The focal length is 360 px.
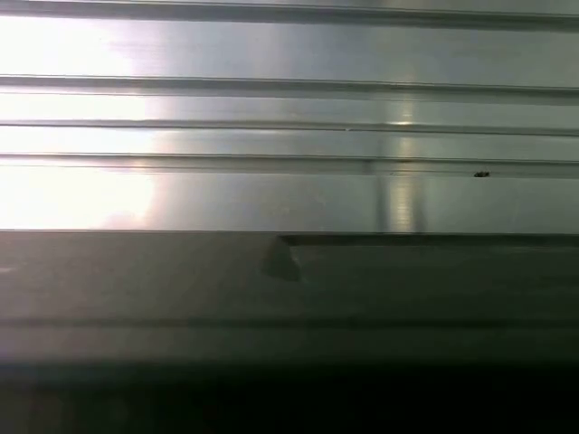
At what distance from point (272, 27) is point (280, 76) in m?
0.03

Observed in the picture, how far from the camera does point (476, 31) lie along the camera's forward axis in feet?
0.64

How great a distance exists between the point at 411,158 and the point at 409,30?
69 millimetres

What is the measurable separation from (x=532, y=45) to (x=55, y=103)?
0.26 meters

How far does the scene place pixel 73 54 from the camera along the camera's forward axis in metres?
0.19

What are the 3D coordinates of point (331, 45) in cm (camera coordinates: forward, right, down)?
(19.1, 2.4, -9.4)

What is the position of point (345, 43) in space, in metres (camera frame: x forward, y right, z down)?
(0.191, 0.031, -0.095)

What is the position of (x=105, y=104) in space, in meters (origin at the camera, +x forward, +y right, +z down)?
(0.194, -0.099, -0.063)

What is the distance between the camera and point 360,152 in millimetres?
205

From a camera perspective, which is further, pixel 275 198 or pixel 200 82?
pixel 275 198

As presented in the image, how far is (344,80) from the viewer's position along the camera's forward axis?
19.4cm

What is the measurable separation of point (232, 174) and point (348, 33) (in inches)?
3.90

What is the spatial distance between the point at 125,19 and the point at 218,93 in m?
0.06

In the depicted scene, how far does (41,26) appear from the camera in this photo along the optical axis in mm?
186

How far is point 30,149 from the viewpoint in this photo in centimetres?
19.7

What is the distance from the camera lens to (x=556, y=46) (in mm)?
197

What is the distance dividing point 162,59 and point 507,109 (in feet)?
0.64

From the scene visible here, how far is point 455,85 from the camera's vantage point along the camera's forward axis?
0.651 ft

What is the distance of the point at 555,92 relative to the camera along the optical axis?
20.2 centimetres

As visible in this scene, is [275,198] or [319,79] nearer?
[319,79]
